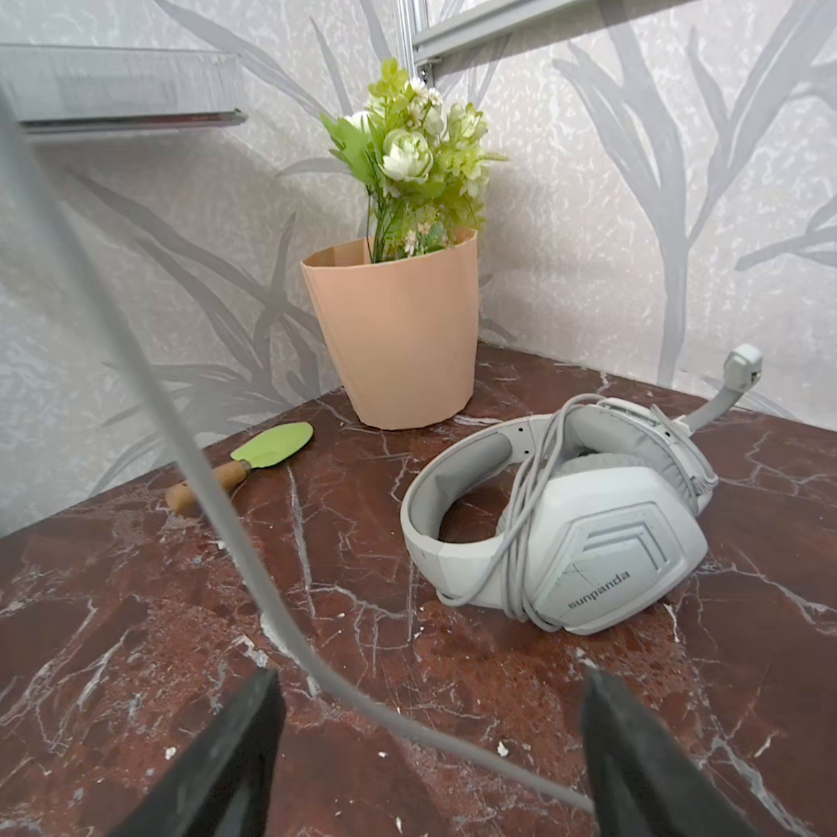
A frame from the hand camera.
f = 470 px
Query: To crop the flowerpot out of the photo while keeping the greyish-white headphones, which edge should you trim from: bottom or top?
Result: top
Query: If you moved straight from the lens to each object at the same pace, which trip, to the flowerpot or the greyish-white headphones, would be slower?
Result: the flowerpot
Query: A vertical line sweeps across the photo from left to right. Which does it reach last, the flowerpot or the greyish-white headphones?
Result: the greyish-white headphones
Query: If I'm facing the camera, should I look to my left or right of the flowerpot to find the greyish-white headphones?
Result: left
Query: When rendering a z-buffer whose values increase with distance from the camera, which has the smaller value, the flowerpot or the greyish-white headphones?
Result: the greyish-white headphones
